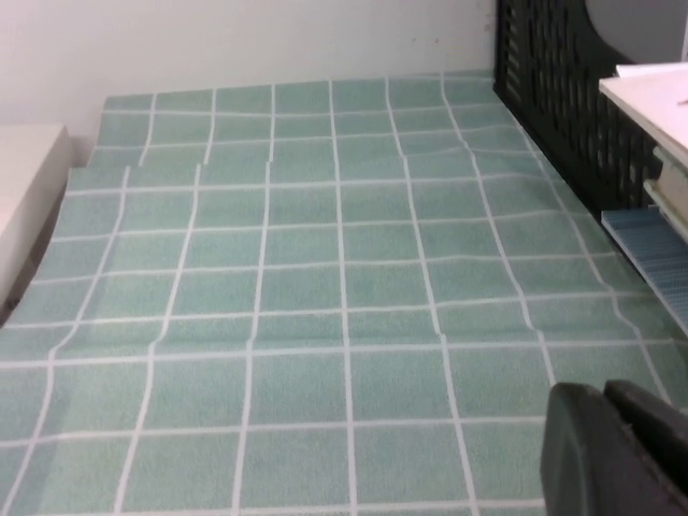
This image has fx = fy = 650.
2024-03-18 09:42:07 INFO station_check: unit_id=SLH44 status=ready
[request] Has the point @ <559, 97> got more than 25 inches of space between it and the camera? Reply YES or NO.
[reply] NO.
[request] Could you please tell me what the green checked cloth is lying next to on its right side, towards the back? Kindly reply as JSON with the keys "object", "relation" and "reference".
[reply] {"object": "green checked cloth", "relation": "next to", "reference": "black perforated panel"}
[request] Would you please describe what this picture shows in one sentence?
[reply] A flat surface covered with a green cloth with white grid lines stands against a pale wall, with a black perforated panel and some stacked flat items at the right and part of a dark gripper in the lower right corner.
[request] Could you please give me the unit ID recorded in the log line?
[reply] SLH44
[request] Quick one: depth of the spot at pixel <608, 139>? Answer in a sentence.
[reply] I'd say 15.9 inches.
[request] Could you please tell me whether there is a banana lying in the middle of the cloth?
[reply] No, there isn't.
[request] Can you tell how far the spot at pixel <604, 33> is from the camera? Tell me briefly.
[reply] 15.2 inches.
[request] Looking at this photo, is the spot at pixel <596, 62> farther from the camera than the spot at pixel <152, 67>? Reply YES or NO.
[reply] NO.
